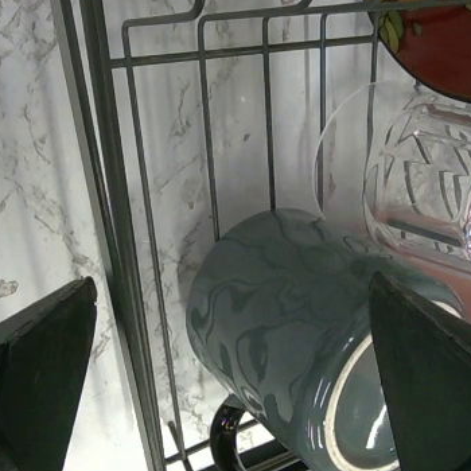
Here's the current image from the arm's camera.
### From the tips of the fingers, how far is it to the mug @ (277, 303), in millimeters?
approx 45 mm

